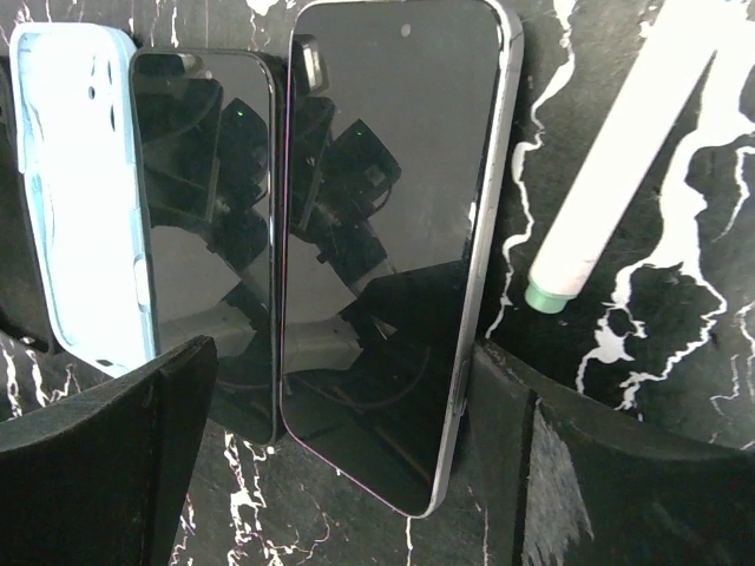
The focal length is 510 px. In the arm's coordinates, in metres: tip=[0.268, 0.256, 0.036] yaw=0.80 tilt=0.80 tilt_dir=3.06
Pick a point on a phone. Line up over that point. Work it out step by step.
Phone: at (402, 77)
Spot straight below the gripper: (358, 336)
Gap right in the picture ≈ 0.015 m
Gap up in the picture ≈ 0.074 m
Picture right, in the arm's axes = (cos(yaw), sin(yaw)) = (cos(0.80), sin(0.80)) = (0.697, 0.717)
Picture up, in the arm's axes = (-sin(yaw), cos(yaw)) = (-0.717, 0.697)
Move = gap right · picture right + gap up · picture up = 0.015 · (0.697, 0.717) + 0.074 · (-0.717, 0.697) = (-0.043, 0.062) m
Goal = tip + move = (0.268, 0.256) + (-0.043, 0.062) = (0.225, 0.318) m
Distance to move = √((-0.043)² + 0.062²) = 0.075 m
Already lined up (within 0.02 m)? 0.075 ≥ 0.02, so no
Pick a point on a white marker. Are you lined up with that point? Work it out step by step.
White marker: at (677, 50)
Spot straight below the gripper: (358, 336)
Gap right in the picture ≈ 0.074 m
Gap up in the picture ≈ 0.076 m
Picture right, in the arm's axes = (cos(yaw), sin(yaw)) = (cos(0.80), sin(0.80)) = (0.697, 0.717)
Picture up, in the arm's axes = (-sin(yaw), cos(yaw)) = (-0.717, 0.697)
Move = gap right · picture right + gap up · picture up = 0.074 · (0.697, 0.717) + 0.076 · (-0.717, 0.697) = (-0.003, 0.106) m
Goal = tip + move = (0.268, 0.256) + (-0.003, 0.106) = (0.265, 0.362) m
Distance to move = √((-0.003)² + 0.106²) = 0.106 m
Lined up (within 0.02 m)? 0.106 ≥ 0.02, so no
